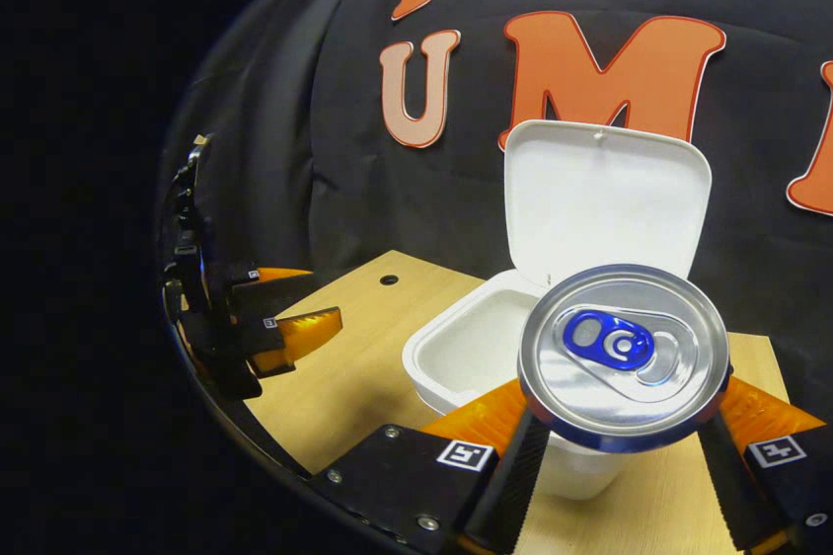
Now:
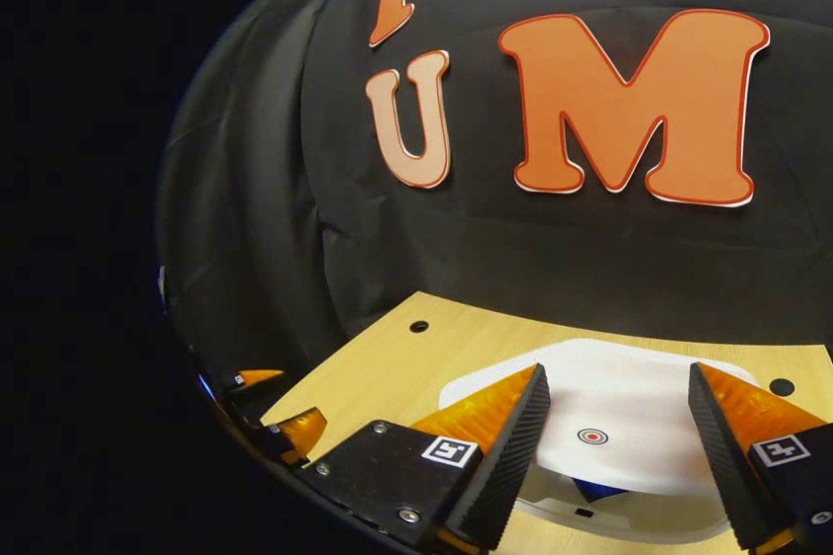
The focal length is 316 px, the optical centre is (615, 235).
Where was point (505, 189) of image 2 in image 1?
[489, 151]
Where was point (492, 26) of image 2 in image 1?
[502, 14]
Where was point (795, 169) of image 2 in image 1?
[739, 156]
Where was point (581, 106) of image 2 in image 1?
[563, 86]
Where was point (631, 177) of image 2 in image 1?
hidden
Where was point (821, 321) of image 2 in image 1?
[766, 310]
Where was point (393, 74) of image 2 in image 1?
[408, 46]
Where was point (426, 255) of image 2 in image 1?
[406, 210]
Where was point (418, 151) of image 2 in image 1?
[417, 114]
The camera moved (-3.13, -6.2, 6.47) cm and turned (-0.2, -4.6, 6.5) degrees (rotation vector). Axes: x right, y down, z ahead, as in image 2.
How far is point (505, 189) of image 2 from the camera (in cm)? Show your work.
In image 1: (489, 151)
Lens distortion: too large to triangulate
Depth by eye ≈ 47.9 cm
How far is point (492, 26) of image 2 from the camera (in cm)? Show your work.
In image 1: (502, 14)
Lens distortion: too large to triangulate
Depth by eye ≈ 32.8 cm
